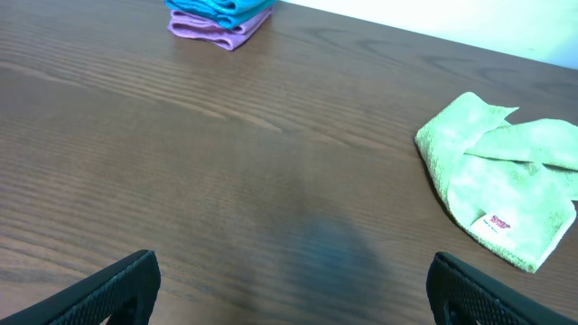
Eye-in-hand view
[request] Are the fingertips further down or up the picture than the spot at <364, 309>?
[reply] Up
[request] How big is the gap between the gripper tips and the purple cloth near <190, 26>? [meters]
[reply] About 0.408 meters
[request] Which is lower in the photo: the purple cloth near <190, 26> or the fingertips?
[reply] The fingertips
